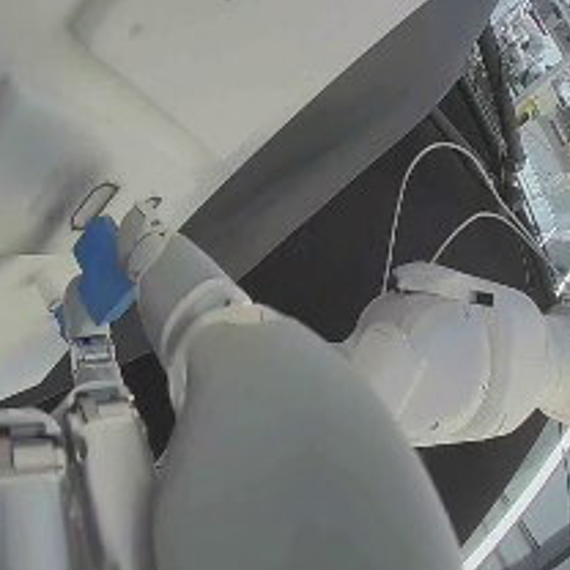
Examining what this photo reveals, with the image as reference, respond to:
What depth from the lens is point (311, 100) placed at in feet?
0.710

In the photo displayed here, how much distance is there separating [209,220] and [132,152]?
0.497ft

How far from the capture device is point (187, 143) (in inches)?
6.22

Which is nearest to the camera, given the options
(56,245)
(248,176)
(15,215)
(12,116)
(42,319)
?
(12,116)

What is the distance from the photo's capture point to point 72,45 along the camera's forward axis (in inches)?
3.11

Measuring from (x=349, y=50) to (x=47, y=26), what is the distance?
0.535ft

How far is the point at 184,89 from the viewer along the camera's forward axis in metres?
0.118

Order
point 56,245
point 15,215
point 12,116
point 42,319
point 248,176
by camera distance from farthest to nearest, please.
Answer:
1. point 248,176
2. point 42,319
3. point 56,245
4. point 15,215
5. point 12,116

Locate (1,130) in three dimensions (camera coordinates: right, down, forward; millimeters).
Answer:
(-68, -35, 73)

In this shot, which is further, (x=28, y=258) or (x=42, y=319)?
(x=42, y=319)

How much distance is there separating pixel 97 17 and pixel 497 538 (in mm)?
2791

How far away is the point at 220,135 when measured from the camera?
0.162 meters

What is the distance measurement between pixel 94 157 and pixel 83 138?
0.036ft

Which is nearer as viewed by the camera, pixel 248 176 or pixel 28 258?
pixel 28 258

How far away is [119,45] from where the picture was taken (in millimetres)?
83

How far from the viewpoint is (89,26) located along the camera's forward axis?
0.075 meters

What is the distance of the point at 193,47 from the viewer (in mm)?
105

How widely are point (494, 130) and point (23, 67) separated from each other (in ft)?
2.700

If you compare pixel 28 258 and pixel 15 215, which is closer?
pixel 15 215

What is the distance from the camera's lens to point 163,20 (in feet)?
0.289

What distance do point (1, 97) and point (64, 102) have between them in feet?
0.064

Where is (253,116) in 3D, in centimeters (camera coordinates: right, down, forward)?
(-1.3, -6.5, 17.5)

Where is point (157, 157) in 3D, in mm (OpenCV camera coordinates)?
(-50, -43, 143)
